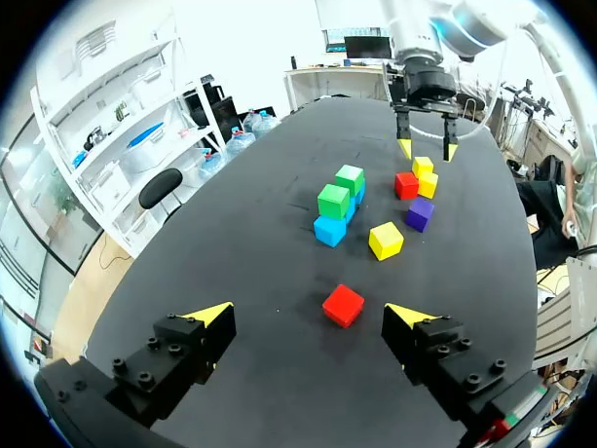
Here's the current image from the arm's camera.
Of the point at column 440, row 175 and the point at column 140, row 165, the shallower in depth is the point at column 440, row 175.
Looking at the point at column 432, row 278 and the point at column 366, row 117, what sits nearer the lens is the point at column 432, row 278.
In terms of distance to the camera, between the point at column 288, row 95 and the point at column 221, row 322 the larger belongs to the point at column 288, row 95.
Looking through the camera, the point at column 315, row 155 is about 42.4 cm away.
The actual distance between the point at column 315, row 155 and the point at column 366, row 117 is close to 27.6 cm.
A straight line from the point at column 288, row 95 to the point at column 440, row 175 would be 310.6 cm long.
